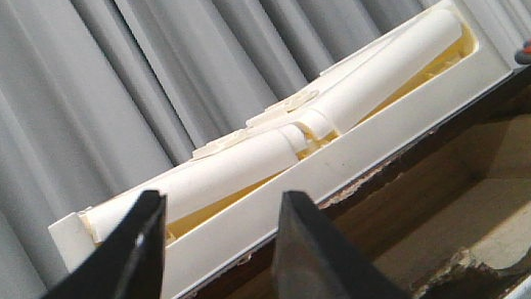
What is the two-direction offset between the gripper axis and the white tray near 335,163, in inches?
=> 3.0 in right and 3.5 in down.
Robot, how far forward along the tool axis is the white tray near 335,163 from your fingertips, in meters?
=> 0.184 m.
